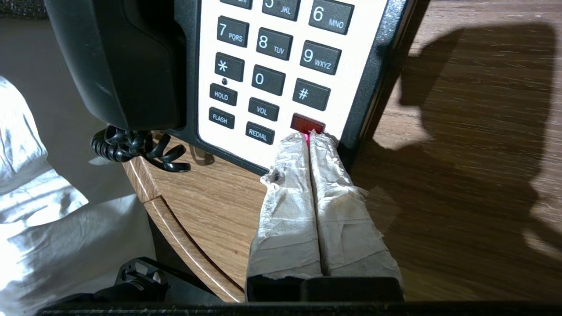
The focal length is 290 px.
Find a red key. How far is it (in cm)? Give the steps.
Pixel: (307, 123)
Endpoints: (291, 120), (323, 132)
Size in pixels = √((323 − 291)² + (132 − 120)²) = 34 px
Actual size ≈ 1.5 cm
Distance from the camera = focal length × actual size ÷ size in pixels = 290 × 1.5 ÷ 34 = 12.8 cm
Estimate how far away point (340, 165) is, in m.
0.103
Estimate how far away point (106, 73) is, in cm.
12.1
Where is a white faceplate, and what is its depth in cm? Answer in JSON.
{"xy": [351, 88], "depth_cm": 10.7}
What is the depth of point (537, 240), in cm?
13.3
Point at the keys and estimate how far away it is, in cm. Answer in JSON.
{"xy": [268, 80], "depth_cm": 11.9}
